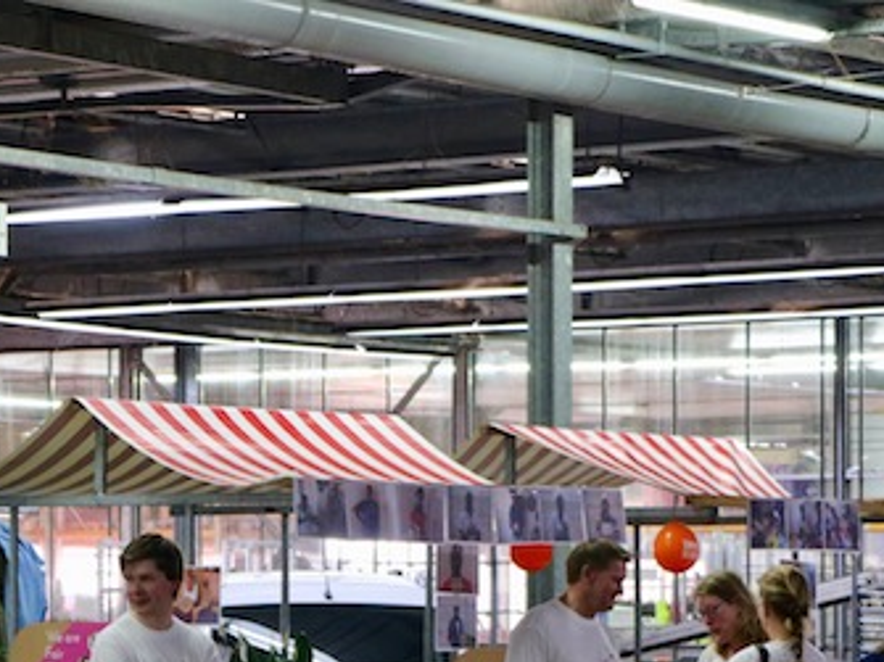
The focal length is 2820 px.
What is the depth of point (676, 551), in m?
13.30
